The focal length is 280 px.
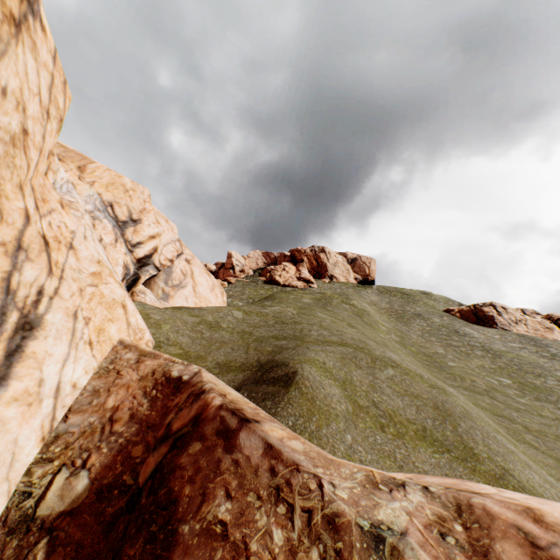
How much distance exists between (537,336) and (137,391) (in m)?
57.0

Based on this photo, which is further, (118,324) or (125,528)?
(118,324)

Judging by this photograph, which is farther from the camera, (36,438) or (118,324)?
(118,324)

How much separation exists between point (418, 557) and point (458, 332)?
3862cm

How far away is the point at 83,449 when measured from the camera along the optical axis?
18.4ft

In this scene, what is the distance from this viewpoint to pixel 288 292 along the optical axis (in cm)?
3247

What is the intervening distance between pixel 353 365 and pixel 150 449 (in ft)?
22.9

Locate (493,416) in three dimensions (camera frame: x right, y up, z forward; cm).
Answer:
(1020, -651, 1341)

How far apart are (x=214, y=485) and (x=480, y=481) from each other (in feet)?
19.8

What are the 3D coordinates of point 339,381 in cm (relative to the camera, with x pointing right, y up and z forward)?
(190, -320, 886)

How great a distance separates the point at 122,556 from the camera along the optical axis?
3.53 m

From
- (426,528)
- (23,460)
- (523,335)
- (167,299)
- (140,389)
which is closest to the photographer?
(426,528)

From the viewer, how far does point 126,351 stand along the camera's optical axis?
8.74m

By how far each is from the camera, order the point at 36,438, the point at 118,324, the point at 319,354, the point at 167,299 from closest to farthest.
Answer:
1. the point at 36,438
2. the point at 118,324
3. the point at 319,354
4. the point at 167,299

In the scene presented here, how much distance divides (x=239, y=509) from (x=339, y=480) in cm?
146

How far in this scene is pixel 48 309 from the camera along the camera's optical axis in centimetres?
629

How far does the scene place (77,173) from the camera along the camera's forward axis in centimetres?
1423

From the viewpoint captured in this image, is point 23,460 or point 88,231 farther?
point 88,231

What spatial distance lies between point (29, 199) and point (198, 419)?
549 centimetres

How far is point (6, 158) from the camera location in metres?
4.64

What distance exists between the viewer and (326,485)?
12.8 ft

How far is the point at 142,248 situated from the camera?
619 inches

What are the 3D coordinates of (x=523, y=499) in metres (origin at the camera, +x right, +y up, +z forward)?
(3.90, -3.51, 4.48)
